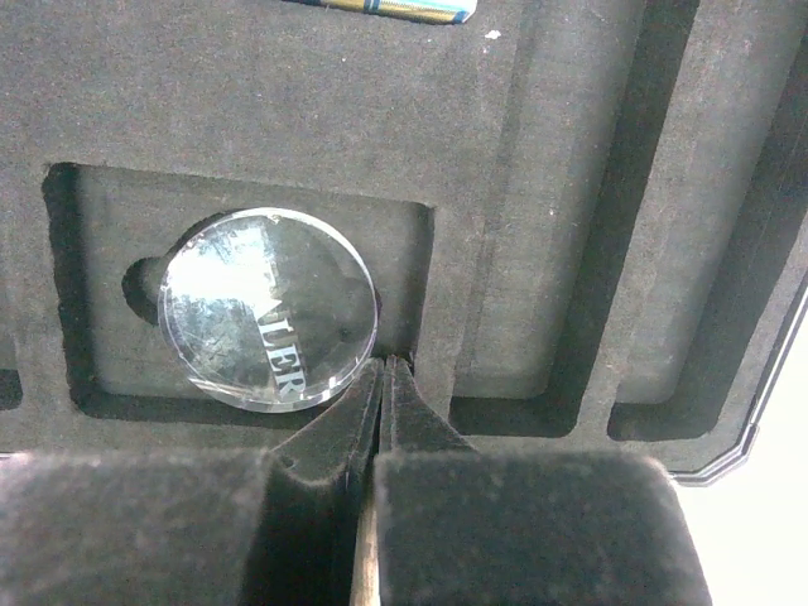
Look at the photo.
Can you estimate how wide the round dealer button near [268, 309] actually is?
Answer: About 6cm
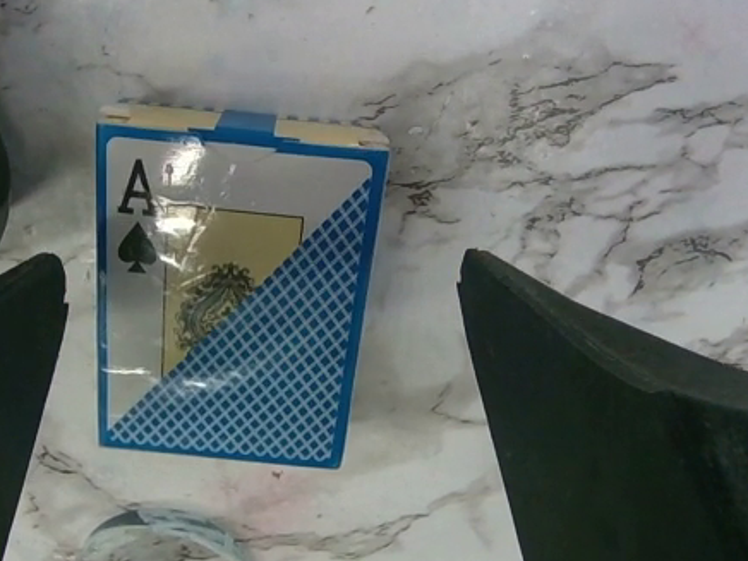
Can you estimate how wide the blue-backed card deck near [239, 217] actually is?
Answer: About 6cm
